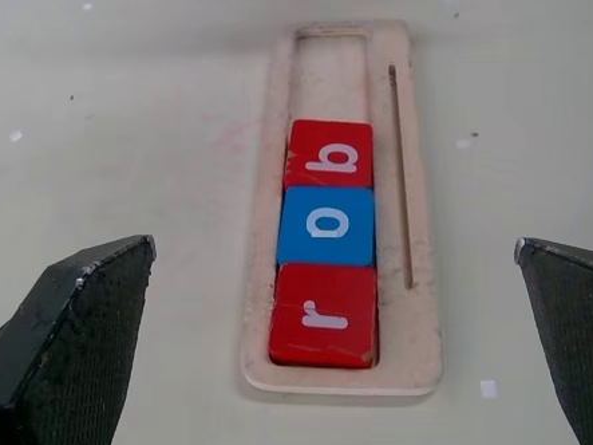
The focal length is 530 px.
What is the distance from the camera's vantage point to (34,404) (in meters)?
0.06

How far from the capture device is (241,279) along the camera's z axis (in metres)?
0.17

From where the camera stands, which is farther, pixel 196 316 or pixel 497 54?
pixel 497 54

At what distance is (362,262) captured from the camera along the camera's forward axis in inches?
6.32

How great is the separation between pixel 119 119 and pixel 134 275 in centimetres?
13.9

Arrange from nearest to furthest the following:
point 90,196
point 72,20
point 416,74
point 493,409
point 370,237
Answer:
point 493,409, point 370,237, point 90,196, point 416,74, point 72,20

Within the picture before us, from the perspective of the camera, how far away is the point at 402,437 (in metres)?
0.14

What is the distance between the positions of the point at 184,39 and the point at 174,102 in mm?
42

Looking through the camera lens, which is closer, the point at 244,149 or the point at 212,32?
the point at 244,149

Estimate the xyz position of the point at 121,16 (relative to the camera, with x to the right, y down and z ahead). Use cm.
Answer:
(-8.6, -10.1, 25.3)

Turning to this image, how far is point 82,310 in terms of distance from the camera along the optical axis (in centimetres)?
7.0

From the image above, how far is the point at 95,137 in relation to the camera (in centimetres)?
20.9

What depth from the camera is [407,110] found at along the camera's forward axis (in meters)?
0.20

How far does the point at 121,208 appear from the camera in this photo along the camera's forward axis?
0.19 metres

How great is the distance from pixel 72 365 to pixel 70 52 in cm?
21.2

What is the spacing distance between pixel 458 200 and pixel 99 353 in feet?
0.46

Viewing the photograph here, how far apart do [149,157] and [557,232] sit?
14.8 cm

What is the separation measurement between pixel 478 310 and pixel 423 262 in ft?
0.07

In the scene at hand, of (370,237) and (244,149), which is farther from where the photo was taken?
(244,149)

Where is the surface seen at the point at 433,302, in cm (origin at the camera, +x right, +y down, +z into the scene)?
(4.1, 2.4, 15.9)

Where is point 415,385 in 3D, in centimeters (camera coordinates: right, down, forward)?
(3.3, 4.5, 14.6)

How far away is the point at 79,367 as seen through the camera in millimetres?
69

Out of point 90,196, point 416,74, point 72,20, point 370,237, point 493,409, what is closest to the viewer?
point 493,409
